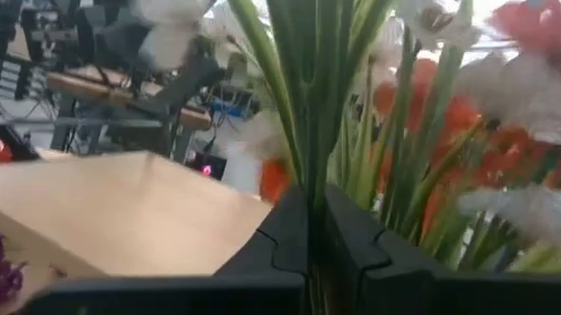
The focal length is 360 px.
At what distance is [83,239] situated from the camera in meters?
0.20

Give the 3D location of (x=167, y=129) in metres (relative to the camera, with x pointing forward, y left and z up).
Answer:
(0.576, 0.180, 0.044)

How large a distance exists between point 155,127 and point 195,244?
384mm

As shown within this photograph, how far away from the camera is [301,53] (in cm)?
9.3

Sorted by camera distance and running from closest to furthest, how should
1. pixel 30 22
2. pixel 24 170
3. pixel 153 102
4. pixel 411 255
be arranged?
pixel 411 255
pixel 24 170
pixel 30 22
pixel 153 102

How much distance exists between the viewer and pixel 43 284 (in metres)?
0.36

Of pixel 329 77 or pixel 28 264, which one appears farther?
pixel 28 264

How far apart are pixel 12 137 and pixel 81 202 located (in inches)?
15.81

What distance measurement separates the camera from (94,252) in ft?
0.61

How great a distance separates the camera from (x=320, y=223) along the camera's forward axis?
0.300 feet

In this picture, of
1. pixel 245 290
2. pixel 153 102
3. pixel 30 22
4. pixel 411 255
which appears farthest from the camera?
pixel 153 102

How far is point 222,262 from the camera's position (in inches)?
8.71

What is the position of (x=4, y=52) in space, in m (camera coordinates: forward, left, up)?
(1.705, 1.324, 0.505)

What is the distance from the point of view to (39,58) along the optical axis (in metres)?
0.38

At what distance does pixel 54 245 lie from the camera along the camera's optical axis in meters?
0.18

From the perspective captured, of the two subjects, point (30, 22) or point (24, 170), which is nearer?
point (24, 170)

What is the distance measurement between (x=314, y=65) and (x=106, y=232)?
17.3 cm

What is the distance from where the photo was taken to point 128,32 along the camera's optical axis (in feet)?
1.21

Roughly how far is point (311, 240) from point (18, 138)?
0.60m

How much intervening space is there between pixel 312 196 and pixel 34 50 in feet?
1.33

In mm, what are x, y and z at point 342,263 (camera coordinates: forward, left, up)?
(76, -13, -22)

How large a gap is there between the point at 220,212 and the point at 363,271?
0.807 ft

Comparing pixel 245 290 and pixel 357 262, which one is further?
pixel 357 262
